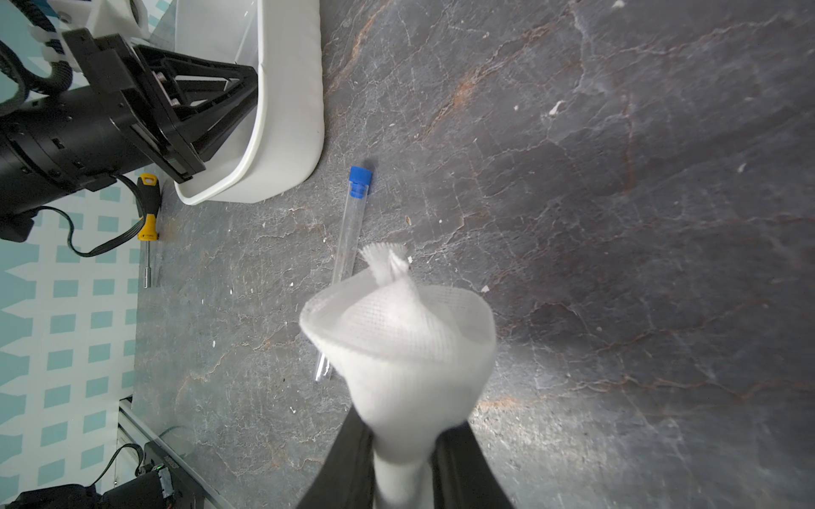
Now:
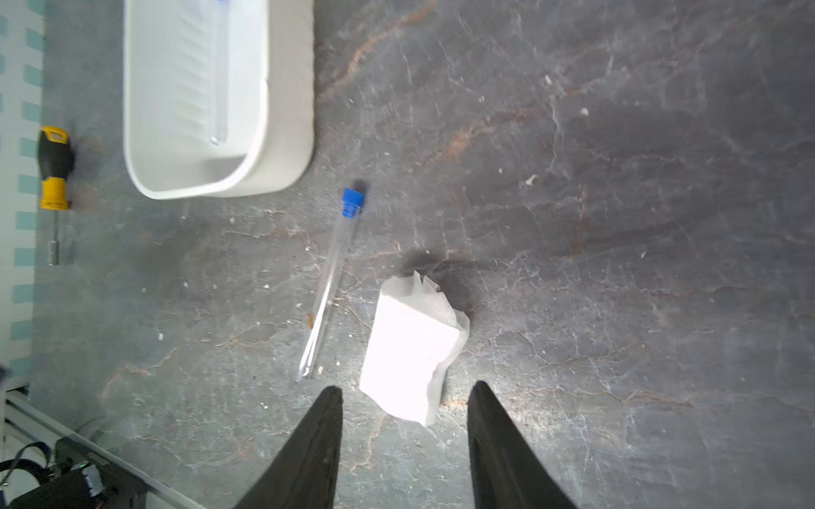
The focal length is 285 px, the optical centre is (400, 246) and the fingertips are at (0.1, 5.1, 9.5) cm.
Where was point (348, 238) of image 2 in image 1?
[359, 221]
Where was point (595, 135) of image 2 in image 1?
[638, 27]
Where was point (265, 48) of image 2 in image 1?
[261, 37]
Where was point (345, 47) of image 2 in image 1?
[349, 34]
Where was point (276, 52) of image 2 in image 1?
[273, 42]
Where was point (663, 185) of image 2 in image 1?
[761, 60]
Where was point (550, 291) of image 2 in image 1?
[599, 243]
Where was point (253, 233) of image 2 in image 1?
[280, 233]
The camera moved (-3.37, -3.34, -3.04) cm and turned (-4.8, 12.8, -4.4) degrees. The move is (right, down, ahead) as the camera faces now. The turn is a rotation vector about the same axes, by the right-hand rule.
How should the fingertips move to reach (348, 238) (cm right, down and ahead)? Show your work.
Match in image 1: (359, 221)
Lens distortion: small
With the camera's turn undone = (359, 221) rotated by (4.8, -12.8, 4.4) degrees = (293, 189)
Disparity in x = 293 - 348 = -55 px
Pixels from centre = 293 - 400 = -107 px
Depth = (focal length * move right - pixels from centre * move ahead) / disparity = (285 * (-3.37) - (-107) * (-3.04)) / (-55) = (-960.45 - 325.28) / (-55) = -1285.73 / (-55) = 23.4 cm
Right of the camera = (x - centre x) * depth / focal length = (348 - 400) * 23.4 / 285 = -4.3 cm
Down from the camera = (y - centre y) * depth / focal length = (238 - 246) * 23.4 / 285 = -0.7 cm
Offset = (right, down, depth) - fingertips = (-4.3, -0.7, 23.4) - (0.1, 5.1, 9.5) = (-4.4, -5.8, 13.9) cm
Between the fingers? no
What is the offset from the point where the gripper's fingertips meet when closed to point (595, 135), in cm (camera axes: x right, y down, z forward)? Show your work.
Match in image 1: (638, 27)
Lens distortion: small
With the camera's turn undone = (638, 27) rotated by (4.8, -12.8, 4.4) degrees = (571, 39)
Disparity in y = 39 - 135 = -96 px
Pixels from centre = 39 - 246 = -207 px
Depth = (focal length * move down - pixels from centre * move ahead) / disparity = (285 * (-3.34) - (-207) * (-3.04)) / (-96) = (-951.9 - 629.28) / (-96) = -1581.18 / (-96) = 16.5 cm
Right of the camera ~ 11.3 cm
Down from the camera ~ -6.0 cm
Offset = (right, down, depth) - fingertips = (11.3, -6.0, 16.5) - (0.1, 5.1, 9.5) = (11.2, -11.1, 7.0) cm
Between the fingers? no
